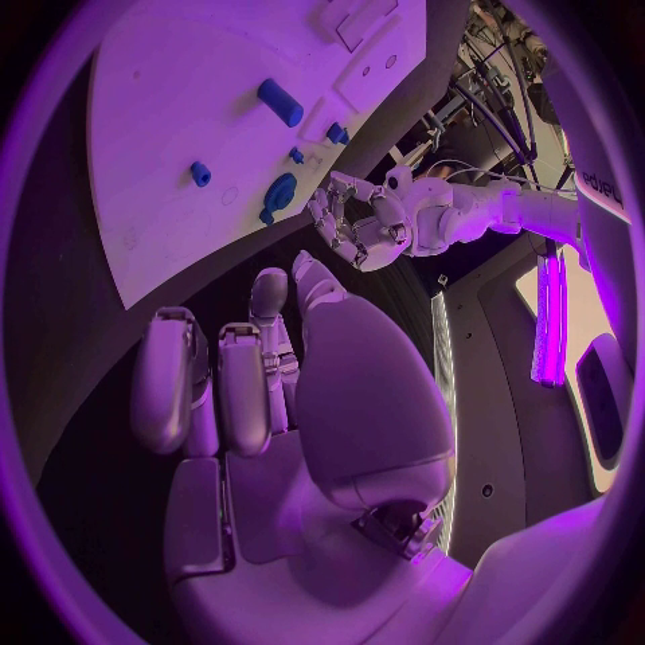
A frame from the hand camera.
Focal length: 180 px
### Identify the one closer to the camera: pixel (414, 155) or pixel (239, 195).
Pretty sure it's pixel (239, 195).

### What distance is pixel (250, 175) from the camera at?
The depth is 18.2 cm.

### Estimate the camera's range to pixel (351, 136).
Looks like 27.1 cm.

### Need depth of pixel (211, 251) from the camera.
Close to 23.6 cm.

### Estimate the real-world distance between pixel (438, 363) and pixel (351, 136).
258.9 cm or so.

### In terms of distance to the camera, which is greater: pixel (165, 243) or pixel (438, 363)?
Farther: pixel (438, 363)

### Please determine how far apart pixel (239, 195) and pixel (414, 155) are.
I'd say 181.7 cm.

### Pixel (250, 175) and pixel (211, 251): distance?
Roughly 11.0 cm in a straight line.

